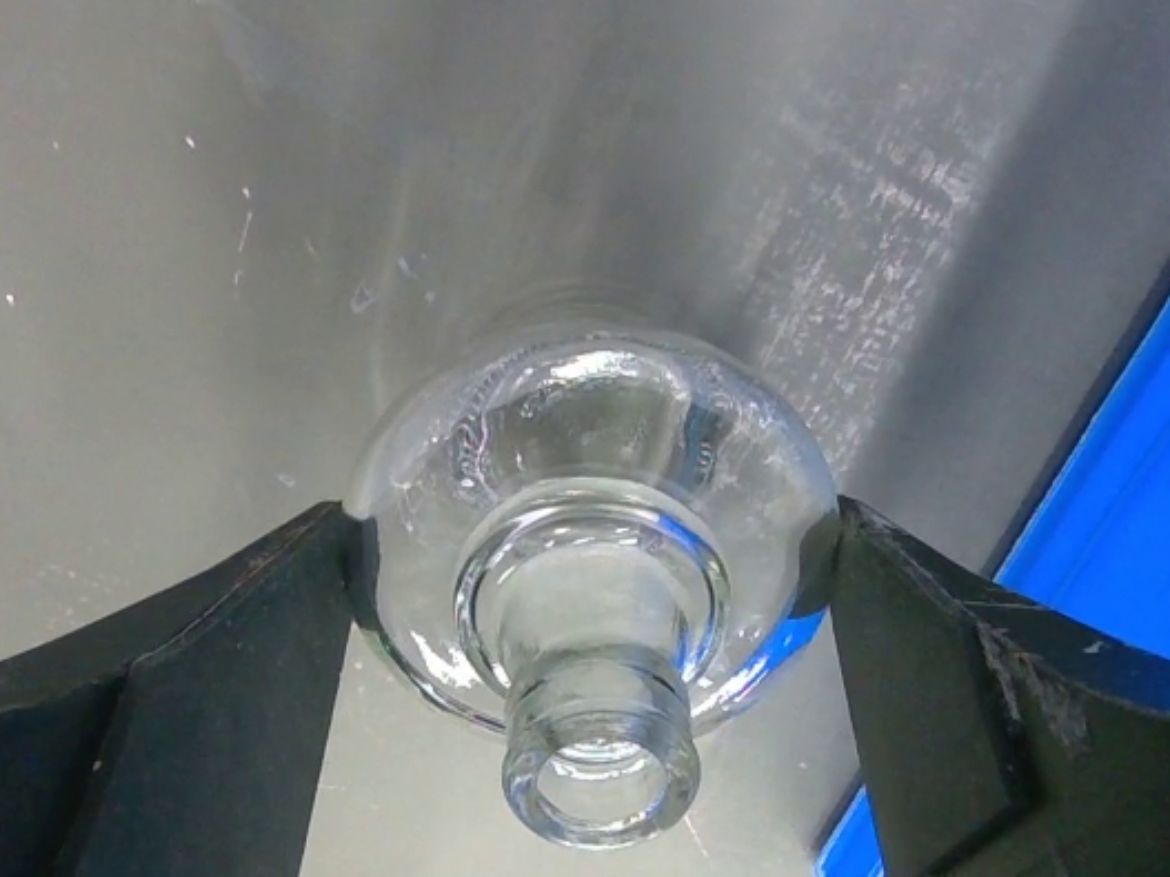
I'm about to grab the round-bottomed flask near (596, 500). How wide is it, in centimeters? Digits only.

7.0

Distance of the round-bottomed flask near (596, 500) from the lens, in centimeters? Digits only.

11.8

